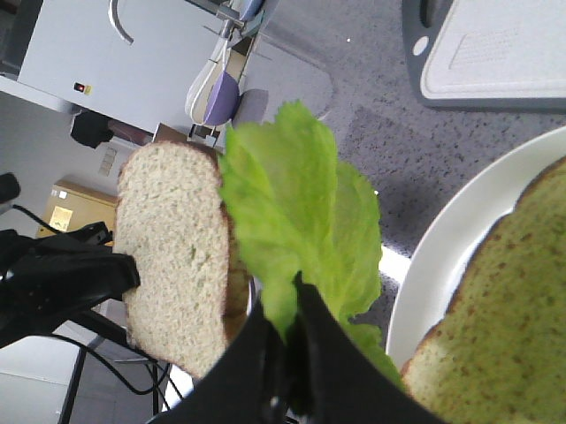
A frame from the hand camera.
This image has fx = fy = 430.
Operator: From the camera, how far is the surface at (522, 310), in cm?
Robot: Maybe 16.7 cm.
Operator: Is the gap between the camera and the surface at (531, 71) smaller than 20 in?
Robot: Yes.
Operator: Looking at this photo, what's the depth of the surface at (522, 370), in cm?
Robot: Estimated at 15.8 cm.
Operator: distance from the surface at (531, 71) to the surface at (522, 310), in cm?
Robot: It's about 13.4 cm.
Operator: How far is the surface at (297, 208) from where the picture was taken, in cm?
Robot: Estimated at 12.1 cm.
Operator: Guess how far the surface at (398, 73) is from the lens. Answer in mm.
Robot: 372 mm from the camera.
